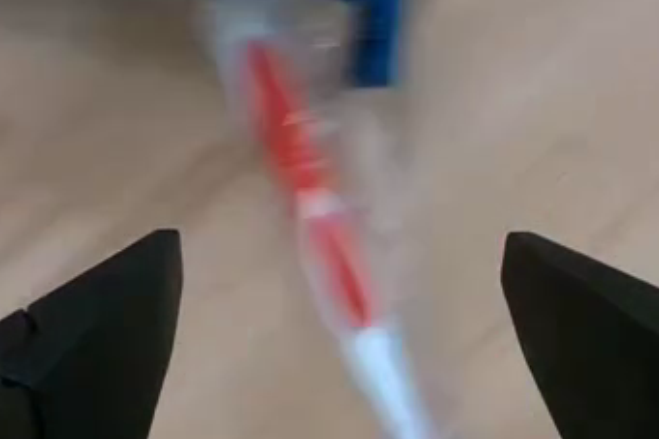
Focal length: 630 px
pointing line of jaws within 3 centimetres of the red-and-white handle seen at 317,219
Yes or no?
yes
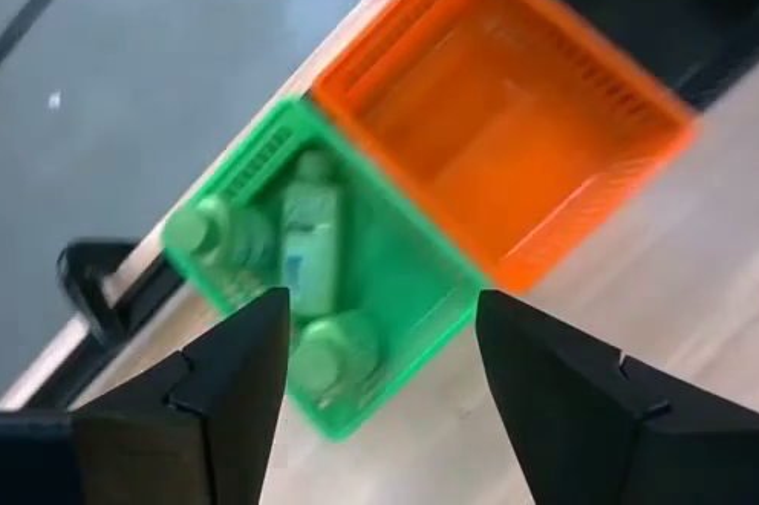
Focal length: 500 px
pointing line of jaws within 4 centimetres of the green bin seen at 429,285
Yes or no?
no
